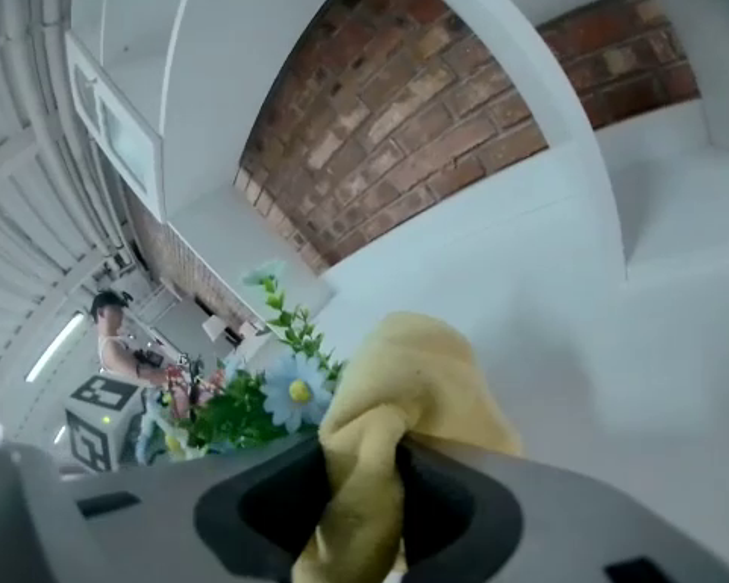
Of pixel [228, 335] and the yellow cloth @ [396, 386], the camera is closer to the yellow cloth @ [396, 386].
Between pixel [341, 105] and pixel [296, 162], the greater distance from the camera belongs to pixel [296, 162].
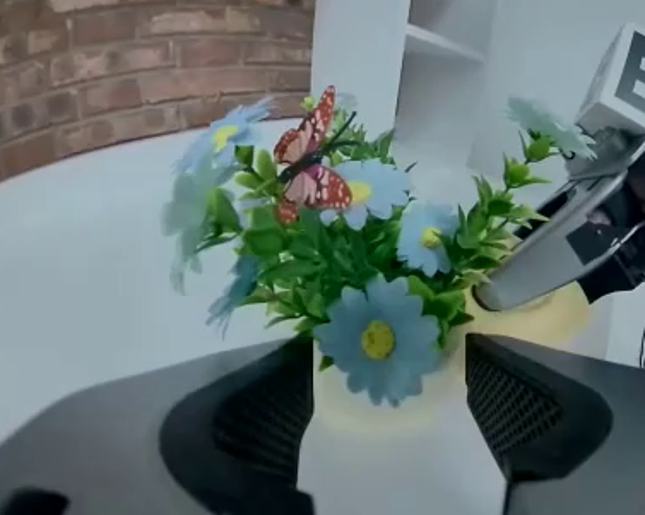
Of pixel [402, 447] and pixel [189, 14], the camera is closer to pixel [402, 447].
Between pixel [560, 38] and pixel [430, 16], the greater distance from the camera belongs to pixel [430, 16].
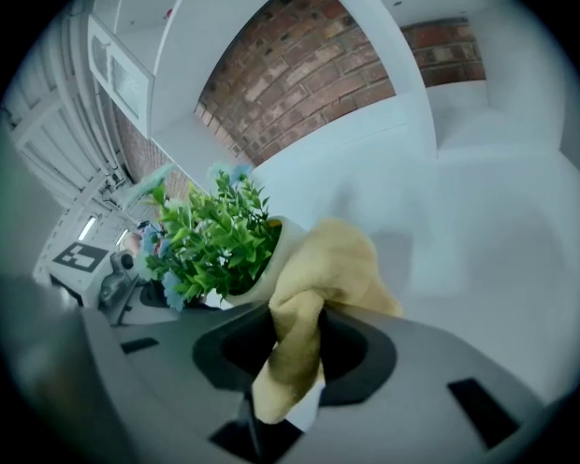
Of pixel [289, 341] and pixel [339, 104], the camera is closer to pixel [289, 341].
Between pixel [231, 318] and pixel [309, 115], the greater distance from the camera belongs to pixel [309, 115].
